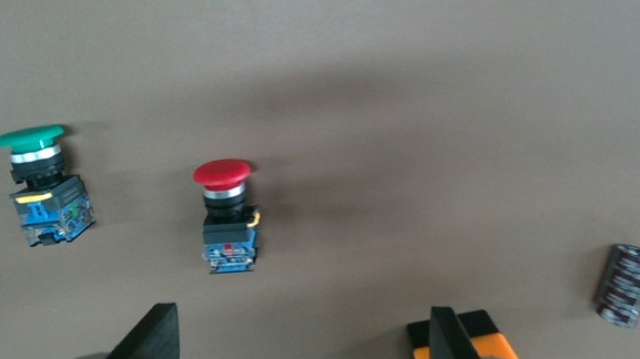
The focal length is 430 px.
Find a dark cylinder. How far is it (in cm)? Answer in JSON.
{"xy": [627, 284], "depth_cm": 34.1}
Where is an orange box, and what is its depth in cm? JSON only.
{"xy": [496, 347], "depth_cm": 32.6}
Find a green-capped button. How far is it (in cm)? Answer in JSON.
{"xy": [40, 185], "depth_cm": 28.4}
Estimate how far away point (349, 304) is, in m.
0.36
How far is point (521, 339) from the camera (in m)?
0.38
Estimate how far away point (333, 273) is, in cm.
34.8
